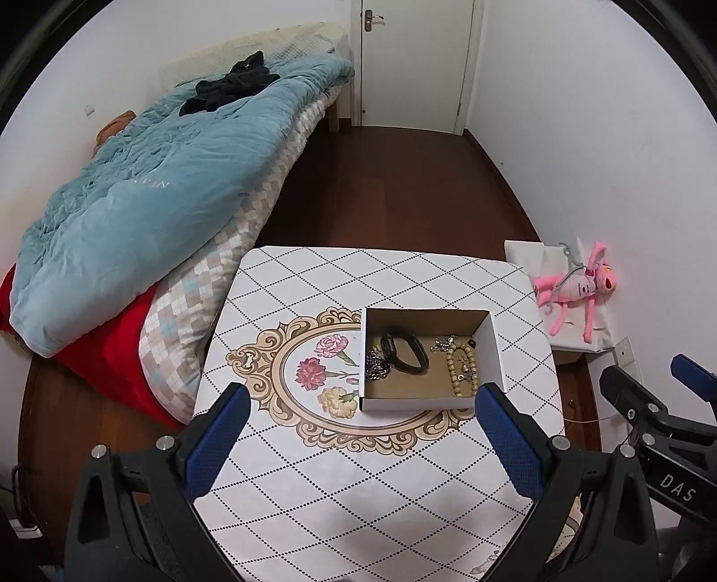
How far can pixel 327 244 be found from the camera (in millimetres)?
1121

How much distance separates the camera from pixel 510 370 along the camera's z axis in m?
0.371

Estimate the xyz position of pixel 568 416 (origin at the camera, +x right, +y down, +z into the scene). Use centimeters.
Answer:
(72.7, 39.2, 70.0)

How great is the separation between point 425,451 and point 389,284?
0.883 ft

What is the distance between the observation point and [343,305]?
0.434 m

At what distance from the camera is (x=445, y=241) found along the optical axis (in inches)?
45.25

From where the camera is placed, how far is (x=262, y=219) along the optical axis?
0.605m

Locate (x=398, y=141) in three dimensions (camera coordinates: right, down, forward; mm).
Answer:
(267, -1181, 1732)

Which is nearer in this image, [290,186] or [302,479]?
[302,479]

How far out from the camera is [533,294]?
44.9 cm

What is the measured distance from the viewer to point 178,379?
1.184ft

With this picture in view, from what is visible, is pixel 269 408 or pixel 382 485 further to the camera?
pixel 269 408

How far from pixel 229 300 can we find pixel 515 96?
1.684 m

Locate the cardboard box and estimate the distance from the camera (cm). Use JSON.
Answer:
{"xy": [428, 400], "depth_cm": 29.1}

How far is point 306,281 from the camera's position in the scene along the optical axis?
0.458 metres

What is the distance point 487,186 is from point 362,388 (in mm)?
1610

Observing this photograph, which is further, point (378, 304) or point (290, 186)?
point (290, 186)

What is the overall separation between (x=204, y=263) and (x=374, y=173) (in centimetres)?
124.8
